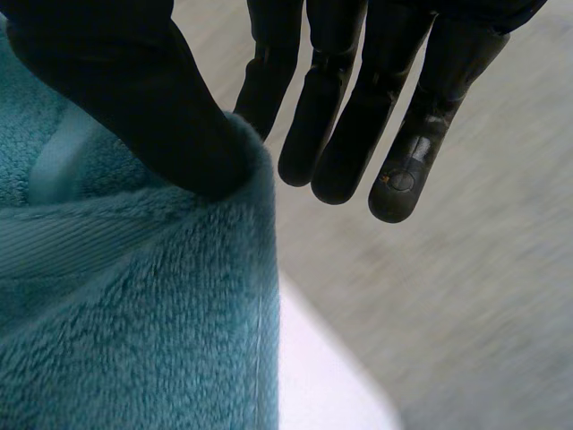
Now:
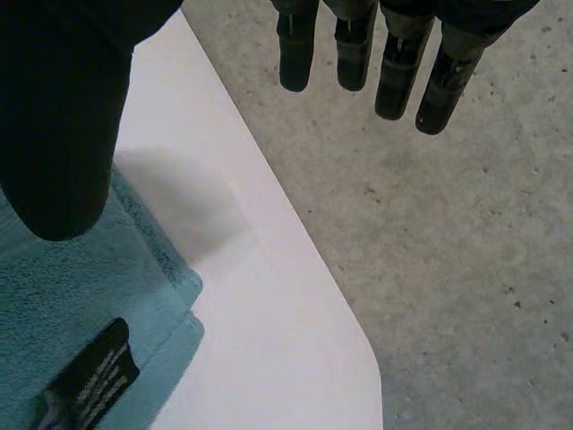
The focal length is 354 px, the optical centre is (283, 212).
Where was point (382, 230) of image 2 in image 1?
[376, 305]
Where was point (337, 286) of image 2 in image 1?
[351, 356]
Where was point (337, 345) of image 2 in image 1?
[353, 410]
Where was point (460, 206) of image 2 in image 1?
[431, 277]
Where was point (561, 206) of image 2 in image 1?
[509, 264]
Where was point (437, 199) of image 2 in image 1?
[412, 274]
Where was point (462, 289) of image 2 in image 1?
[452, 342]
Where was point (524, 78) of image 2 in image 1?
[451, 176]
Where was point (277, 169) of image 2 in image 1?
[285, 272]
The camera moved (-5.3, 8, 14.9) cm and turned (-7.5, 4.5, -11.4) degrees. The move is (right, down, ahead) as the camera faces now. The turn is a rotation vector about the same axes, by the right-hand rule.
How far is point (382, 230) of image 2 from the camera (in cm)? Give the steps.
In image 1: (376, 305)
Lens distortion: small
With the camera's turn undone = (376, 305) rotated by (7.5, -4.5, 11.4) degrees = (330, 269)
Shift in x = 330 - 382 = -52 px
Pixels from centre = 330 - 283 = 47 px
Depth = (focal length * move right - pixels from centre * move ahead) / shift = (354 * (-5.3) - 47 * 14.9) / (-52) = (-1876.2 - 700.3) / (-52) = -2576.5 / (-52) = 49.5 cm
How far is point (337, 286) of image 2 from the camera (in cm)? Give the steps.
In image 1: (351, 356)
Lens distortion: small
With the camera's turn undone = (351, 356) rotated by (7.5, -4.5, 11.4) degrees = (297, 311)
Shift in x = 297 - 337 = -40 px
Pixels from centre = 297 - 283 = 14 px
Depth = (focal length * move right - pixels from centre * move ahead) / shift = (354 * (-5.3) - 14 * 14.9) / (-40) = (-1876.2 - 208.6) / (-40) = -2084.8 / (-40) = 52.1 cm
